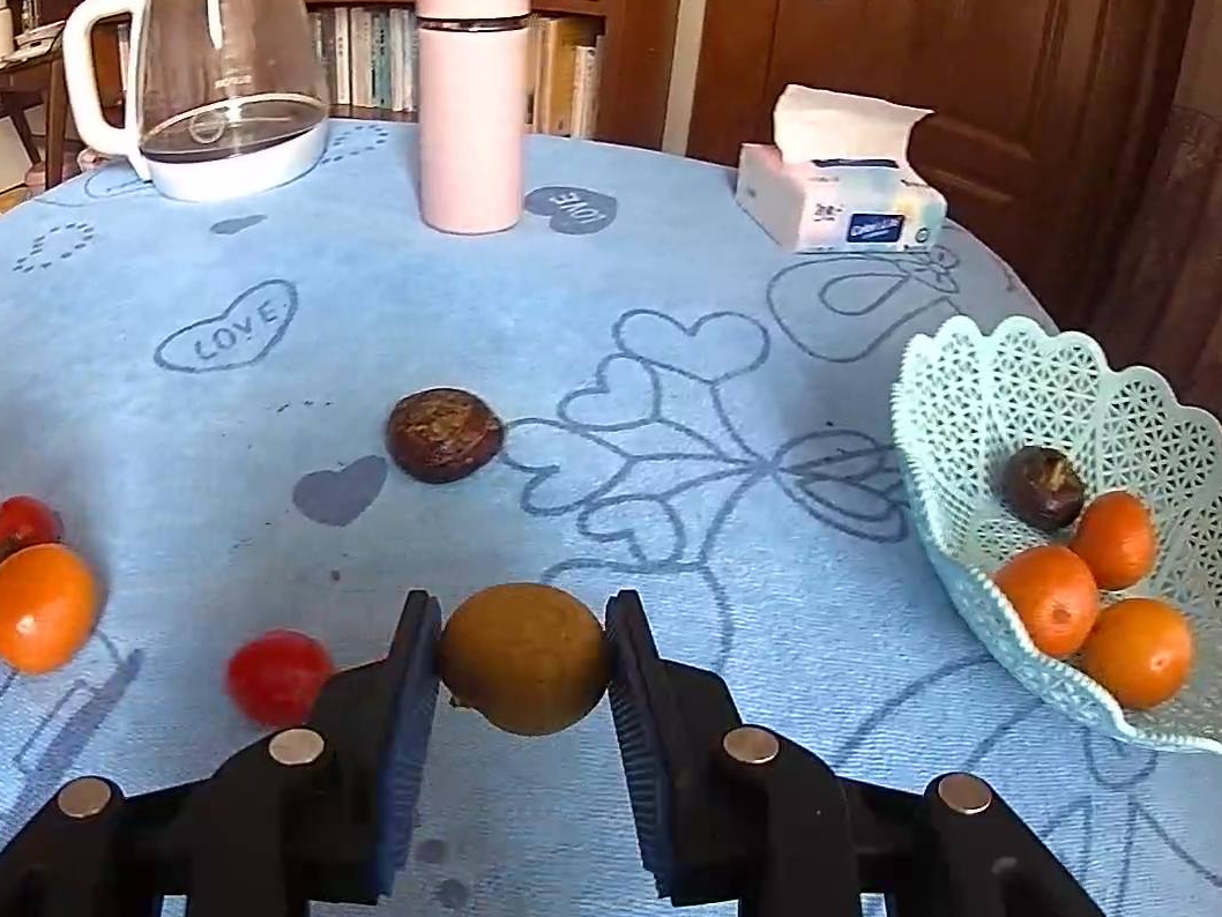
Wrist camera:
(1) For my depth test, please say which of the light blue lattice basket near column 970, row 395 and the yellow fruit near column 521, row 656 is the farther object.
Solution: the light blue lattice basket
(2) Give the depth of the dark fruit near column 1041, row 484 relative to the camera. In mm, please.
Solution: about 226mm
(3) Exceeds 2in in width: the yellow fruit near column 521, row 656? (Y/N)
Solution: N
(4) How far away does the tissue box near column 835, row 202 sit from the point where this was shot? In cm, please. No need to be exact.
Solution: about 40cm
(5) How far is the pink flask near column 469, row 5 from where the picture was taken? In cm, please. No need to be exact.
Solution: about 33cm
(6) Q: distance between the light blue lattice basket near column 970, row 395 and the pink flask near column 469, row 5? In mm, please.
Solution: about 311mm
